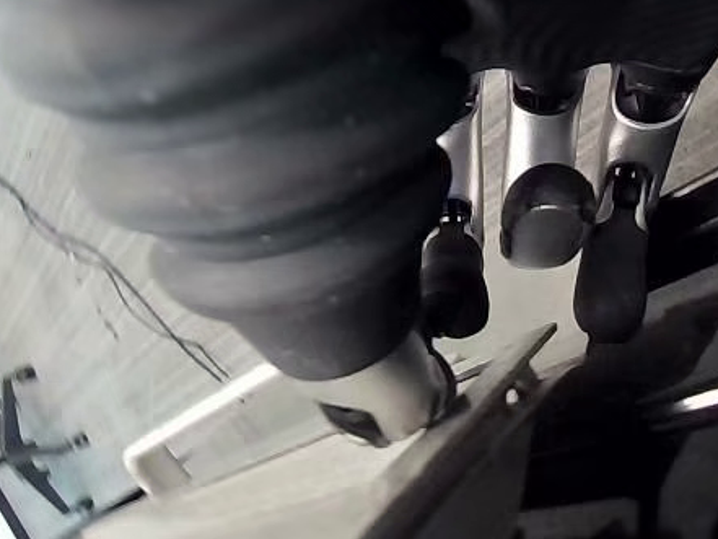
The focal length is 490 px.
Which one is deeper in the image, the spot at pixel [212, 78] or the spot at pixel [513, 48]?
The spot at pixel [513, 48]
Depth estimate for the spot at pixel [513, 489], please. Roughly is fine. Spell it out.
Four inches
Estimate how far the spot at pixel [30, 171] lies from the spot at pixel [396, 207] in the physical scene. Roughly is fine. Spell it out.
Fifty-nine inches
